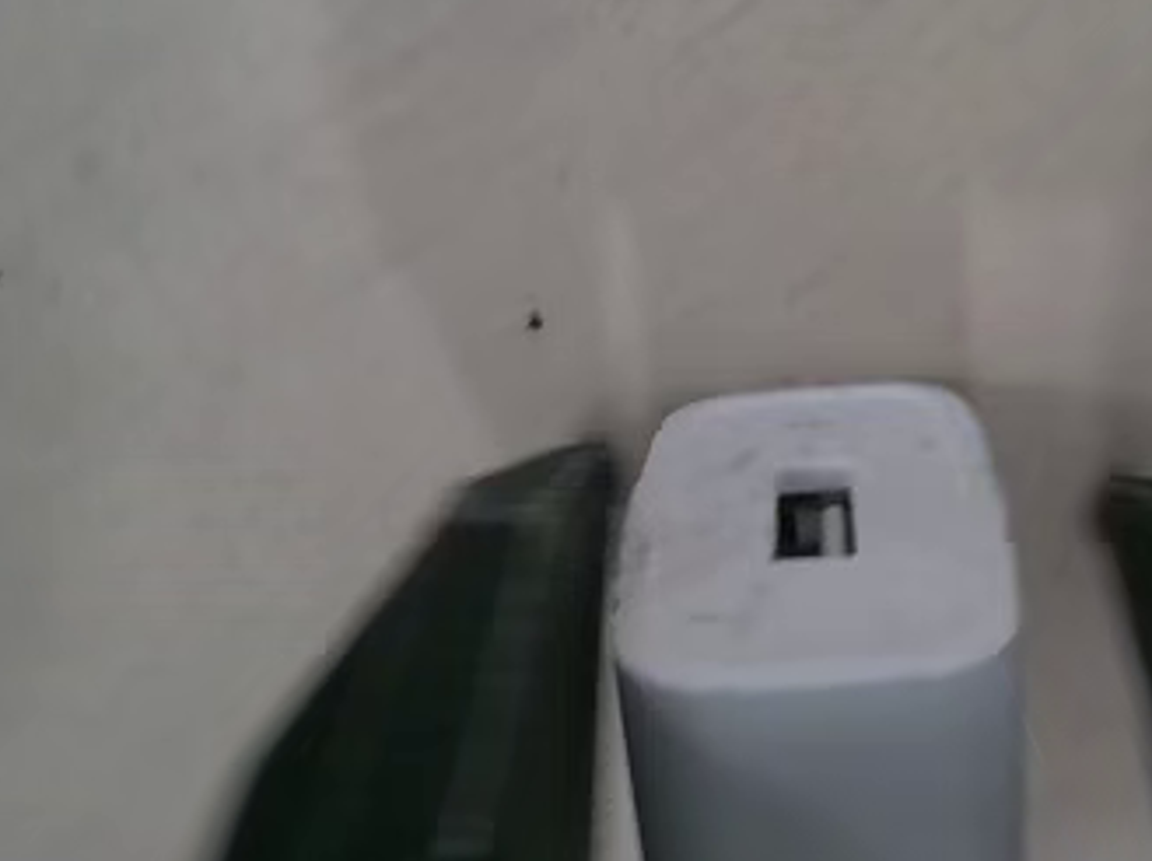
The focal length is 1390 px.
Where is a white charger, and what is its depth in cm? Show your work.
Position in the image: (817, 558)
Edge pixels: (636, 785), (1021, 772)
Size in pixels = √((1021 − 636)² + (785 − 772)²) = 385 px
True size ≈ 2.3 cm
Distance = focal length × true size / size in pixels = 1390 × 2.3 / 385 = 8.3 cm
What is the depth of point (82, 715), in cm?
11.4
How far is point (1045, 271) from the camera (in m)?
0.100
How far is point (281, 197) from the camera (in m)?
0.099
